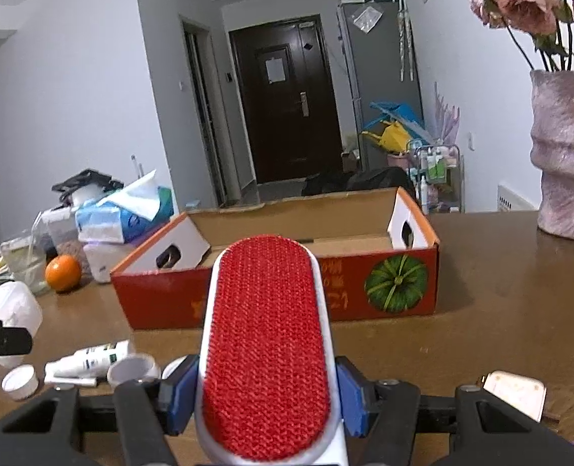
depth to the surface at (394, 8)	250 centimeters
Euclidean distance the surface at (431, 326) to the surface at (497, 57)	130 centimeters
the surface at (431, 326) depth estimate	31 centimeters
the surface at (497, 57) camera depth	114 centimeters
